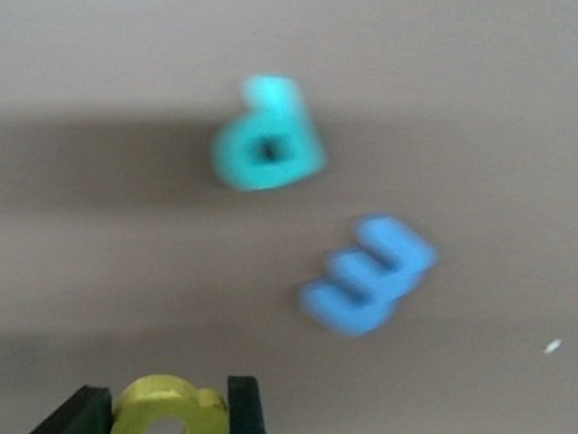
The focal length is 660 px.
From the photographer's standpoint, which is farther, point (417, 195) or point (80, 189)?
point (417, 195)

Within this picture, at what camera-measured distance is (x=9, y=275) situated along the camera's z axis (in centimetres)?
19.9

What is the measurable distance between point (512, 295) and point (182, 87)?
0.132m

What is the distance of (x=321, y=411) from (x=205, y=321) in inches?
2.06

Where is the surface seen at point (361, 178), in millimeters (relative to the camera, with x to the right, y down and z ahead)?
(23, -13, 214)

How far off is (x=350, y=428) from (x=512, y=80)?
5.05 inches

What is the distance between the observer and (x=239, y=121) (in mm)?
201

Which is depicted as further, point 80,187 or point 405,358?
point 405,358

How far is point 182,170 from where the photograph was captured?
0.201 m

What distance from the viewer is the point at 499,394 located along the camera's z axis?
9.66 inches

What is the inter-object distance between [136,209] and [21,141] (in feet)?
0.134

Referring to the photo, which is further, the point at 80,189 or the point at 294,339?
the point at 294,339

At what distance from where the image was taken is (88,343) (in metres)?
0.210

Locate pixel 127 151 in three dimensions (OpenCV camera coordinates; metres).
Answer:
(-0.049, -0.020, 0.196)

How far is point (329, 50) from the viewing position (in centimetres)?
20.1

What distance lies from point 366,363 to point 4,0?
6.48 inches

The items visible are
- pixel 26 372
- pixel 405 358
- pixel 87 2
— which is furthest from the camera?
pixel 405 358

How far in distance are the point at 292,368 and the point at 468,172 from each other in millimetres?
87

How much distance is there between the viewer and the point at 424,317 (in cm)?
23.2

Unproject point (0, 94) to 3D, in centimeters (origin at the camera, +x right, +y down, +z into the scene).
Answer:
(-8.5, -3.6, 18.4)

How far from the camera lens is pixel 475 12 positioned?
0.679 ft

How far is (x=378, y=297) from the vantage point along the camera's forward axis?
0.219 meters

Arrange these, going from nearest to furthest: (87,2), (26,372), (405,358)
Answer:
(87,2) < (26,372) < (405,358)
